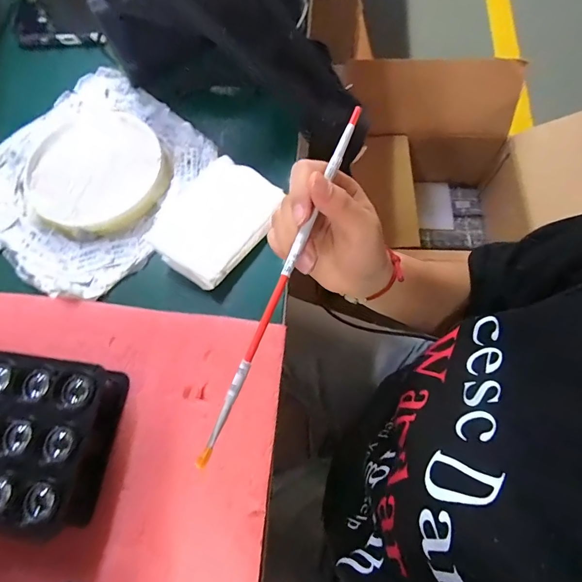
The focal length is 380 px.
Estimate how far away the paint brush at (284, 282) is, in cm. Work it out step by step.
Edges: (359, 107), (200, 467)
Physical size across the line of sight ≈ 24.4 cm
Size in pixels = √((359 − 200)² + (467 − 107)²) = 394 px
Distance = focal length × physical size / size in pixels = 380 × 24.4 / 394 = 23.5 cm
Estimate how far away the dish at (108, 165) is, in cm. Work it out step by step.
Edges: (25, 173), (172, 173)
Physical size across the line of sight ≈ 13.3 cm
Size in pixels = 172 − 25 = 147 px
Distance = focal length × physical size / size in pixels = 380 × 13.3 / 147 = 34.4 cm
